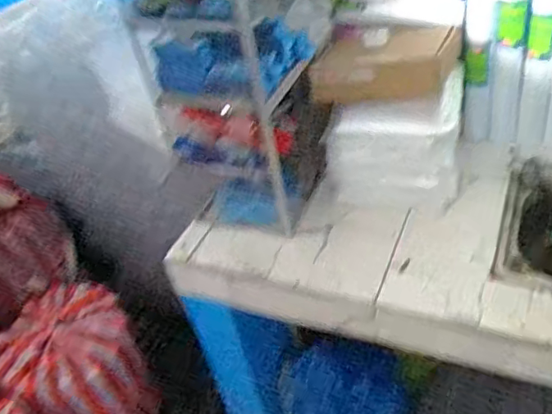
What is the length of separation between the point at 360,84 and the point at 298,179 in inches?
9.37

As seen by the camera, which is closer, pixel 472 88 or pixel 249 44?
pixel 249 44

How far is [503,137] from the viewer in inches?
48.55

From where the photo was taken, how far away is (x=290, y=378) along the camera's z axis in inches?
58.96

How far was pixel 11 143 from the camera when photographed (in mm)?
1645

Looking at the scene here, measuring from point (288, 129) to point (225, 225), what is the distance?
0.814 feet

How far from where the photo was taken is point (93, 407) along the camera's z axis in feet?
4.749

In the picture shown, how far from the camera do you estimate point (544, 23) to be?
3.434 feet

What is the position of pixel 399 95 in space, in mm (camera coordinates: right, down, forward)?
(243, -219, 1058)

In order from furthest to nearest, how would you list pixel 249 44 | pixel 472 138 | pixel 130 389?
1. pixel 130 389
2. pixel 472 138
3. pixel 249 44

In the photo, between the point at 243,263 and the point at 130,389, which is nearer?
the point at 243,263

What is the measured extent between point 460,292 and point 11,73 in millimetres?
1215

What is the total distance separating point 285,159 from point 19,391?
2.731ft

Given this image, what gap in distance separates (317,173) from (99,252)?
2.367ft

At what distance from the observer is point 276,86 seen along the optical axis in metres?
1.003

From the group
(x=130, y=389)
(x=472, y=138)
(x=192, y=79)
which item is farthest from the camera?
(x=130, y=389)

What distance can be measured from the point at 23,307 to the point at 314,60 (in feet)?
3.335

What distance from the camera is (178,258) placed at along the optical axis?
1168 millimetres

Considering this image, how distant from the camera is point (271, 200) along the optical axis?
1139 mm

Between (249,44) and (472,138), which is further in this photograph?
(472,138)

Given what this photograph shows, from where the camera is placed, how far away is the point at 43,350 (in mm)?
1460

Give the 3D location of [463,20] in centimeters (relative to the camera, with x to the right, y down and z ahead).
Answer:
(39.6, -39.4, 111.4)

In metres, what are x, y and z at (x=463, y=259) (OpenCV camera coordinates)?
(0.353, 0.098, 1.030)
